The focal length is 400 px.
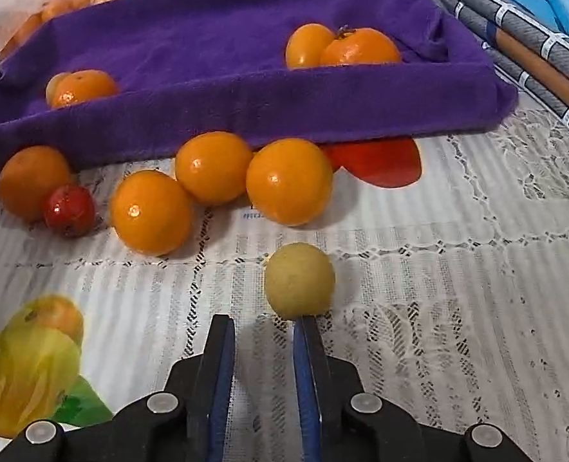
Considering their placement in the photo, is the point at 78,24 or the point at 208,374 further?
the point at 78,24

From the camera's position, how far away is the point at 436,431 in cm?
7.1

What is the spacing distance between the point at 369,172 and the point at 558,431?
13.5 cm

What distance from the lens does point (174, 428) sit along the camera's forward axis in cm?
7.1

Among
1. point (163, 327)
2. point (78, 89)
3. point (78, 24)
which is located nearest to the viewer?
point (163, 327)

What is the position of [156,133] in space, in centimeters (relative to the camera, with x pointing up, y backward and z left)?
(4.7, -18.1, 6.2)

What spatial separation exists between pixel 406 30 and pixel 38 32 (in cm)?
31.7

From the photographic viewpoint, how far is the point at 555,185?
165 mm

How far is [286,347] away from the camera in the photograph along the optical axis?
0.419 ft

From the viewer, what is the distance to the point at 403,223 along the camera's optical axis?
0.16 m

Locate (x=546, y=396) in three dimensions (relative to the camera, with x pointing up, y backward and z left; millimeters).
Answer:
(-55, -104, -89)

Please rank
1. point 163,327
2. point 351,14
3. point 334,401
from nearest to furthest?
point 334,401 < point 163,327 < point 351,14

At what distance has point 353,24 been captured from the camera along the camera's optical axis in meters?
0.27

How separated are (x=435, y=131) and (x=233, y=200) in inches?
4.27

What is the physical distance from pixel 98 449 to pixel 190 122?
149 mm

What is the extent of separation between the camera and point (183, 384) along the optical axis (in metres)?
0.09

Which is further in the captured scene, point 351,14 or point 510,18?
point 351,14

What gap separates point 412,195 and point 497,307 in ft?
0.20

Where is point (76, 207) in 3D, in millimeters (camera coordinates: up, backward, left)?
(10, -156, 91)

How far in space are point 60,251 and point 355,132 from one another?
0.15 meters

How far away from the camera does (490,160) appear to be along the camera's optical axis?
0.589 ft

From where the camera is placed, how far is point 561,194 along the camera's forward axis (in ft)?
0.53

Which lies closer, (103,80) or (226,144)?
(226,144)
